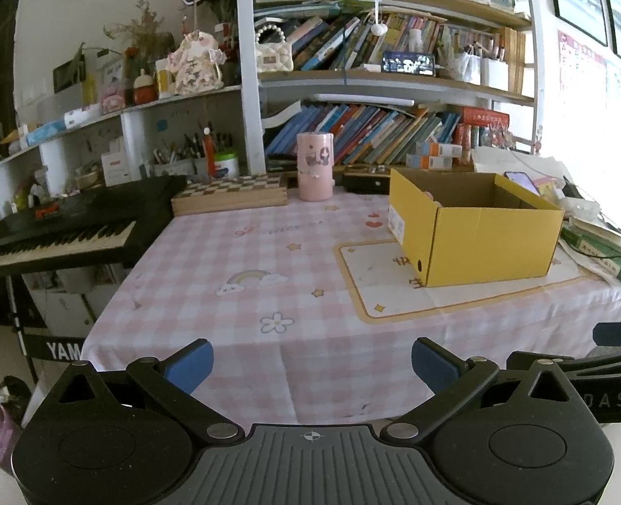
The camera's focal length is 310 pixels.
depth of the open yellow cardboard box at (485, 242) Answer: 37.0 centimetres.
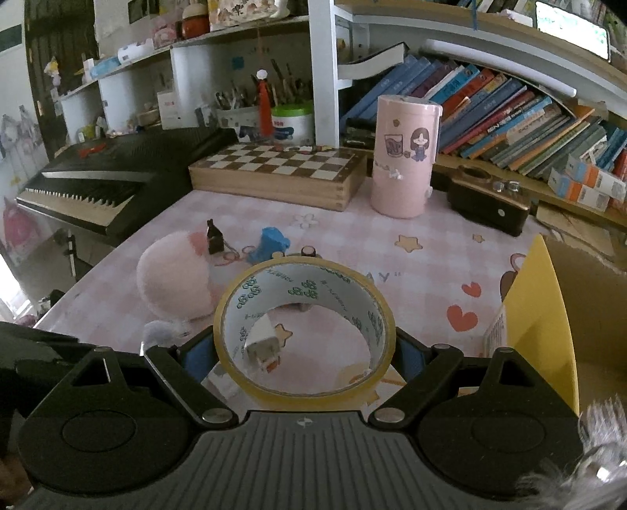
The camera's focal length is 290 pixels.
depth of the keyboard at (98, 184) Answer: 55.4 centimetres.
